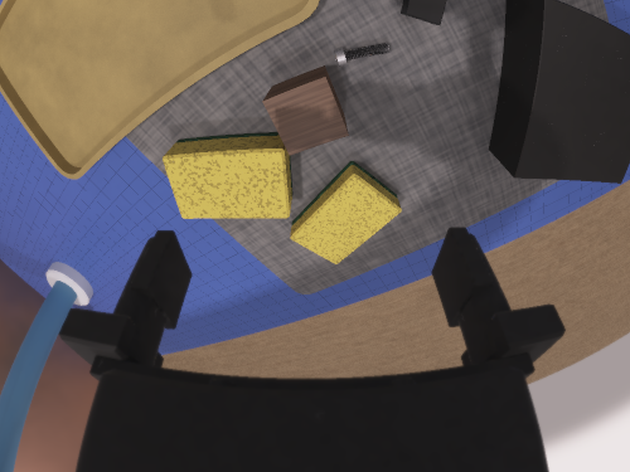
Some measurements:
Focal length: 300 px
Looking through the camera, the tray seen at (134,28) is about one hundred fifty-one millimetres away.
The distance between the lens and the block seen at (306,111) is one hundred sixty-eight millimetres.
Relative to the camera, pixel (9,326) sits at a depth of three hundred thirty millimetres.
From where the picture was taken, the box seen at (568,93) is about one hundred thirty-three millimetres away.
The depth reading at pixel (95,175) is two hundred forty-one millimetres.
